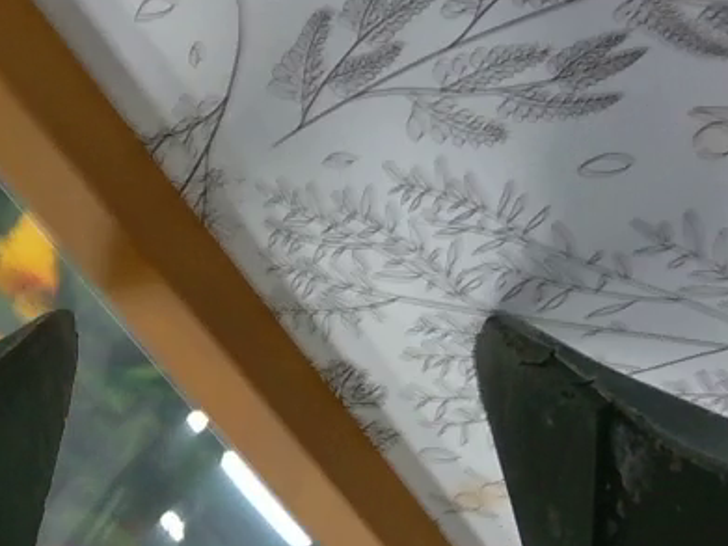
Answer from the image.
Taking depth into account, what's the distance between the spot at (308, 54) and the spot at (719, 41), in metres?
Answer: Looks like 0.064 meters.
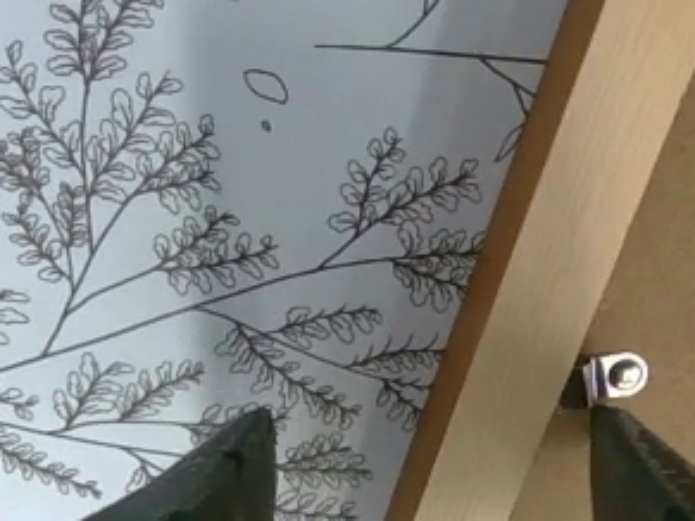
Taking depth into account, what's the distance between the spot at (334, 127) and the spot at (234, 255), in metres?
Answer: Looks like 0.026 meters.
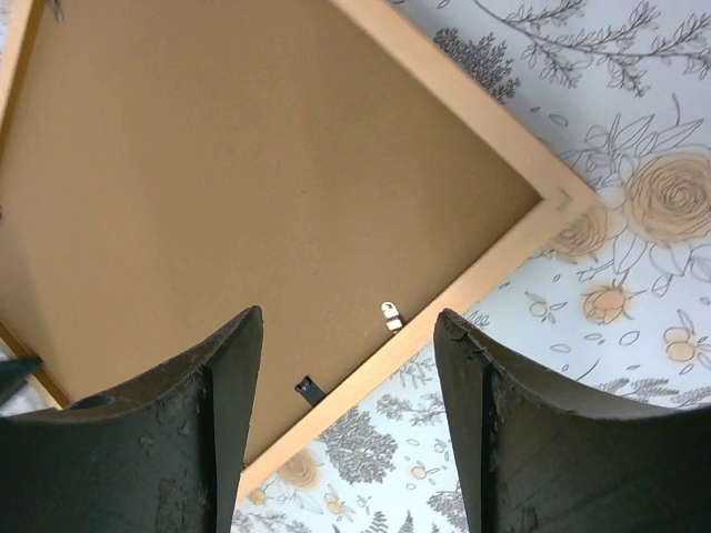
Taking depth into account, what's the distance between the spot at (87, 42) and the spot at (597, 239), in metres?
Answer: Looks like 0.325 meters.
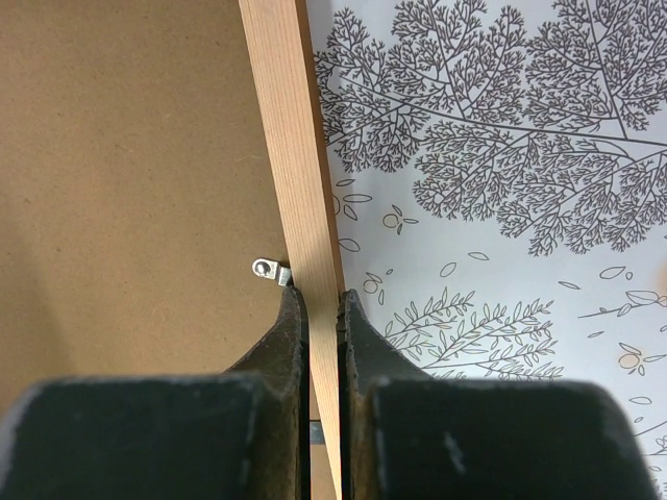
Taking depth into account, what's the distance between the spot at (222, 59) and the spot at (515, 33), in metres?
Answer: Looks like 0.090 meters.
